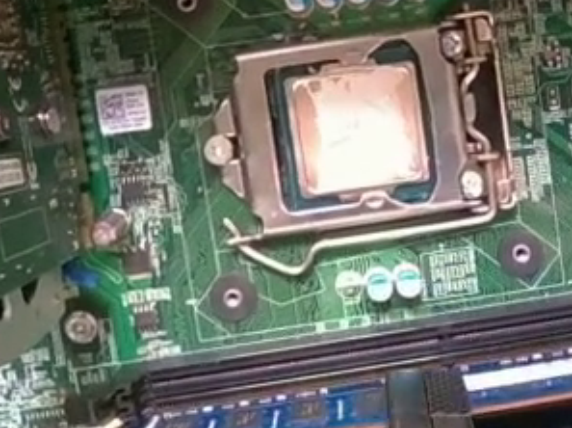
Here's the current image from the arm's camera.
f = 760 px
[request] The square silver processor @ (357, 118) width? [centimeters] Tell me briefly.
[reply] For the square silver processor @ (357, 118), the width is 3.2 cm.
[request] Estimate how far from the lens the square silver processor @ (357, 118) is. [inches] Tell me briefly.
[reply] The distance from the camera to the square silver processor @ (357, 118) is 7.5 in.
